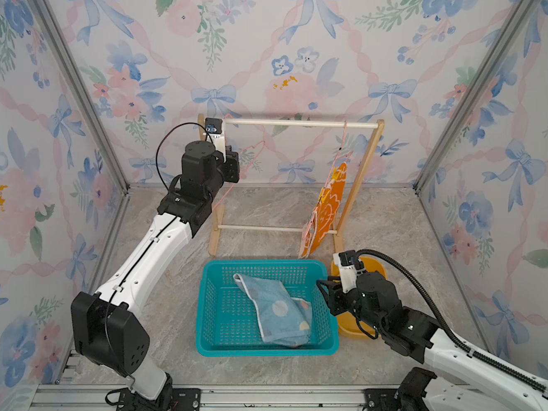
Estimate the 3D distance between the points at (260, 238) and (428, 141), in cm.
69.5
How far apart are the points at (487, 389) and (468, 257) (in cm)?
62.2
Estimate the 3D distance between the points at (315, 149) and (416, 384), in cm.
77.8
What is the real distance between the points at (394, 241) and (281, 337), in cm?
53.1
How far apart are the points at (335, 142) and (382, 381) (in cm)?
76.6
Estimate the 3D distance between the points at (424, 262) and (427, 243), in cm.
8.6
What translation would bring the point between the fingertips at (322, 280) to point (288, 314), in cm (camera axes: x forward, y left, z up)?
5.5, 8.1, -10.4
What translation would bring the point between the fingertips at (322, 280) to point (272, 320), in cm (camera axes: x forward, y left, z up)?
4.6, 12.8, -11.9
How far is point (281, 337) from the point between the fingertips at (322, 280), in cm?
19.0
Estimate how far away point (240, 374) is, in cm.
80.6
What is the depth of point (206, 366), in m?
0.816
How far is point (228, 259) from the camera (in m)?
1.025
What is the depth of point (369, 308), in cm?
61.4
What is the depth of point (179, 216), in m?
0.550
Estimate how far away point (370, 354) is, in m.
0.839
